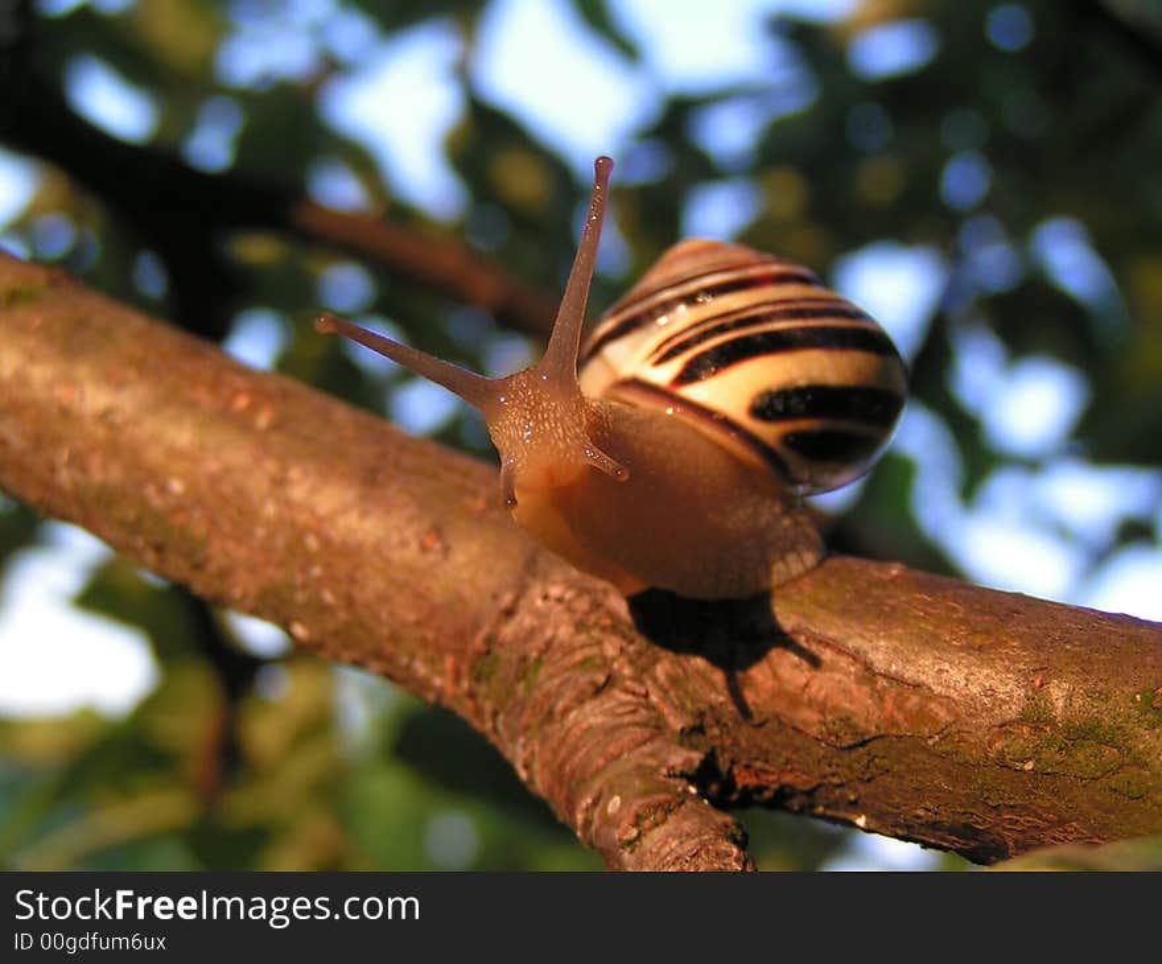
[request] Depth reading at the striped spiral shell near column 753, row 361? No need to be exact. Say it as you would aloud.
[reply] twelve centimetres
[request] How far from the camera would you say the point at column 946, row 696 is? No need to be exact. Say it as you would aloud.
[reply] ten centimetres
[request] Determine whether the point at column 198, row 386 is located at a distance greater than 9 centimetres from the camera.
[reply] yes
[request] Depth ordering question: the point at column 28, row 815 in front of the point at column 943, row 654 relative to the camera?
[reply] no
[request] Straight-line distance, the striped spiral shell near column 753, row 361 to the point at column 198, row 386? No need to be exact. Say it as you would aloud.
[reply] three centimetres
